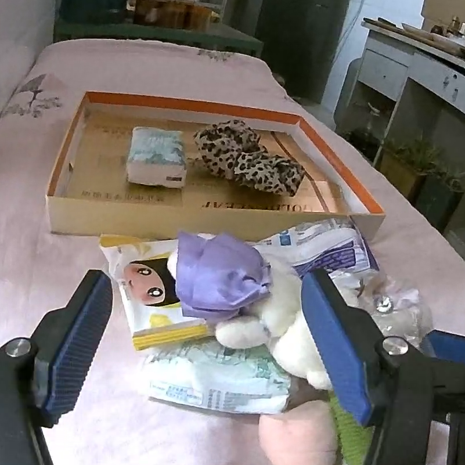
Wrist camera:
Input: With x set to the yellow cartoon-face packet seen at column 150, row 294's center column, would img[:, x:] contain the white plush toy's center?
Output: yes
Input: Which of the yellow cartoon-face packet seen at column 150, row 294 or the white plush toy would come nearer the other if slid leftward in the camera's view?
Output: the white plush toy
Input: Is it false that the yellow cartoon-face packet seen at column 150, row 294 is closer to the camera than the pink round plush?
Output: yes
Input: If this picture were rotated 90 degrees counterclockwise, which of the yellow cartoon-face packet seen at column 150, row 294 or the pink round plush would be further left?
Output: the yellow cartoon-face packet
